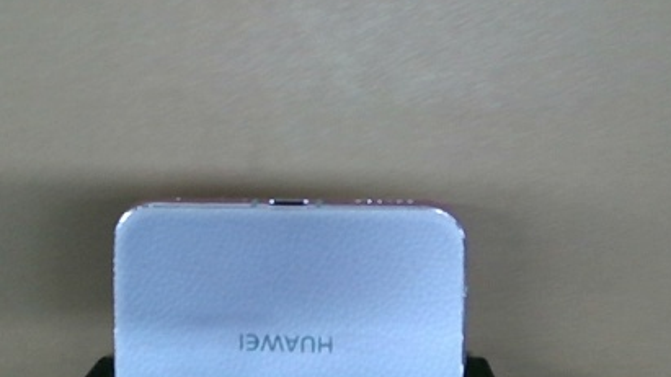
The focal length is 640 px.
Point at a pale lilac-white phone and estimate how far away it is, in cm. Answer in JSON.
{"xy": [291, 330], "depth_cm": 13.0}
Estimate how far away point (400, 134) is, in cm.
14.9
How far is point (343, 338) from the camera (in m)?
0.130
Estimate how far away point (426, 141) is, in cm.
15.0
